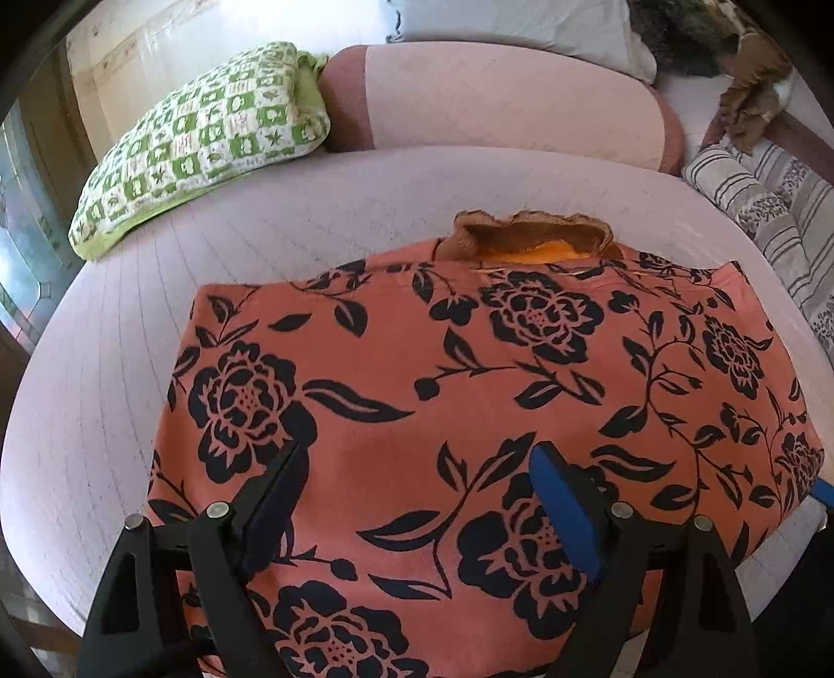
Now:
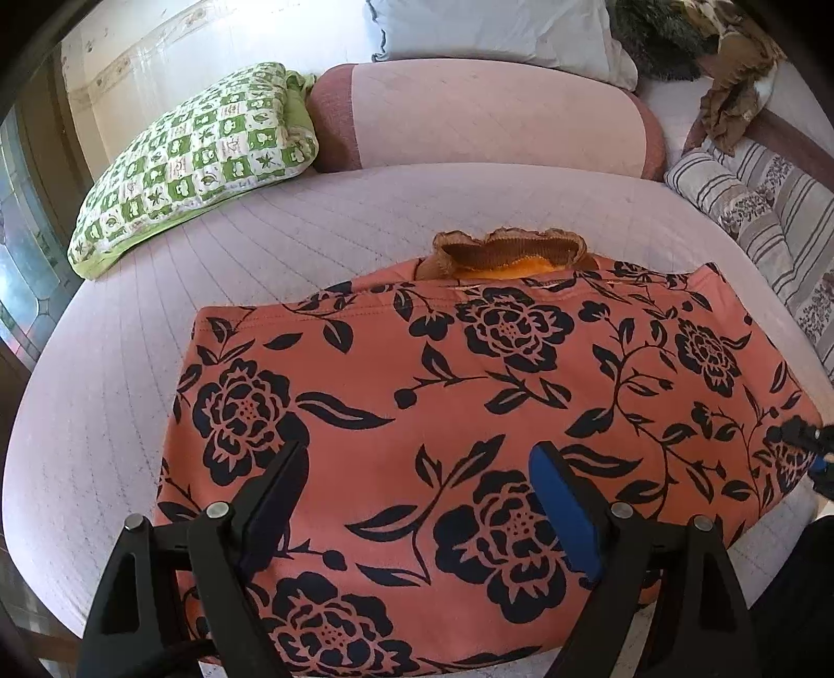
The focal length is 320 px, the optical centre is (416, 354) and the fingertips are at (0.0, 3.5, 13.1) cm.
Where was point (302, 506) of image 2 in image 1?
[307, 509]
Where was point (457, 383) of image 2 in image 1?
[483, 373]
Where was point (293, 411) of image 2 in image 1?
[300, 401]
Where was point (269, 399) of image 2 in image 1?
[273, 387]
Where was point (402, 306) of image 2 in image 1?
[422, 288]
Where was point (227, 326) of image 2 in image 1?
[229, 305]
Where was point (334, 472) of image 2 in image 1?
[345, 471]
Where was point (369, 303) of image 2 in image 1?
[386, 283]
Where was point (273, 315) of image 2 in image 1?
[279, 294]
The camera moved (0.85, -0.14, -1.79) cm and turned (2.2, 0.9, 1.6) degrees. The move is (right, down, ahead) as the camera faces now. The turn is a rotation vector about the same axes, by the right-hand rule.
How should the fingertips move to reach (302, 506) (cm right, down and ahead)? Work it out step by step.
Same point in image 1: (307, 509)
Lens distortion: too large to triangulate
Depth ≈ 13.1 cm
Right of the camera ≈ -5.4 cm
Down from the camera ≈ 7.1 cm
Offset = (right, down, depth) − fingertips = (-5.4, 7.1, 13.1) − (0.0, 3.5, 13.1) = (-5.4, 3.6, 0.0) cm
Would closing now pinch that exact spot? no
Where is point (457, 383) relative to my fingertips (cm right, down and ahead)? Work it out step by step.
Same point in image 1: (483, 373)
Lens distortion: small
Without the rotation = (483, 373) rotated by (-2.2, -0.9, -1.6) degrees = (479, 383)
Shift in x = 479 − 457 = 22 px
Pixels from centre = 479 − 416 = 63 px
Depth = (focal length × move right − pixels from centre × move ahead) ÷ shift = (320 × 0.85 − 63 × (-1.79)) ÷ 22 = (272 − (-112.77)) ÷ 22 = 384.77 ÷ 22 = 17.5 cm
Right of the camera = (x − centre x) × depth ÷ focal length = (457 − 416) × 17.5 ÷ 320 = 2.2 cm
Down from the camera = (y − centre y) × depth ÷ focal length = (383 − 354) × 17.5 ÷ 320 = 1.6 cm
Offset = (right, down, depth) − fingertips = (2.2, 1.6, 17.5) − (0.0, 3.5, 13.1) = (2.2, -1.9, 4.4) cm
Would closing now pinch that exact spot? no
